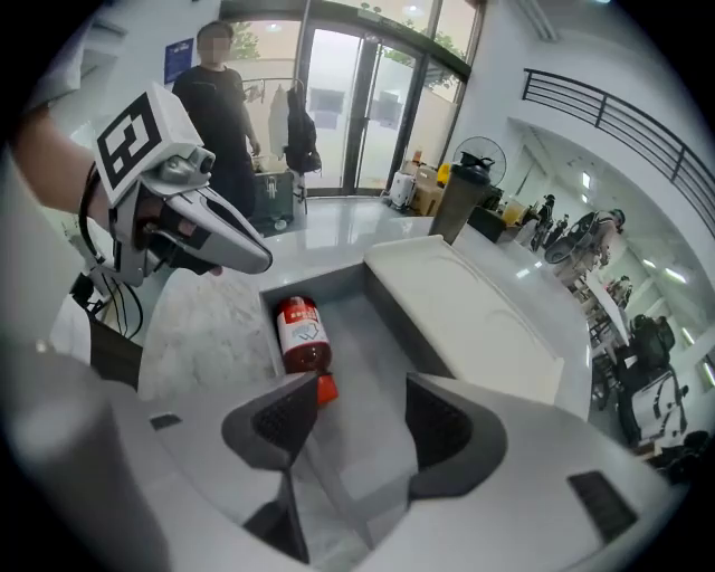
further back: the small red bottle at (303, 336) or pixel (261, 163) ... Pixel (261, 163).
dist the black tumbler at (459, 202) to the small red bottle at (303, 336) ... 37.4 centimetres.
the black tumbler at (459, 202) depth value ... 29.8 centimetres.
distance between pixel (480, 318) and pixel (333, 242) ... 27.8 centimetres.
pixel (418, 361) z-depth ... 16.2 centimetres.
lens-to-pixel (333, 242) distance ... 32.6 centimetres.
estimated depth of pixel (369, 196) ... 264.3 centimetres.
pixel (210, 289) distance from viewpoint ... 20.8 centimetres.
